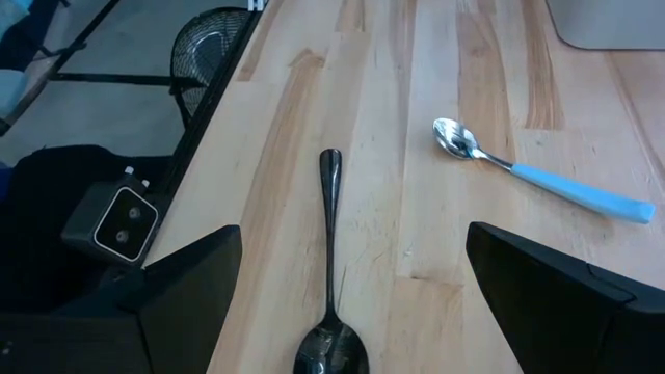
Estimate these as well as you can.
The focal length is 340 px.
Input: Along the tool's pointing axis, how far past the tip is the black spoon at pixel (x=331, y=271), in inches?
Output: Around 4.0 in forward.
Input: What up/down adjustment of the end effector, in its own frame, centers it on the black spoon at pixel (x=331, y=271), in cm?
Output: It's 8.3 cm down in the gripper's frame.
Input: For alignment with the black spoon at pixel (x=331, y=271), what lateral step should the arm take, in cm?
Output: Roughly 1.0 cm to the left.
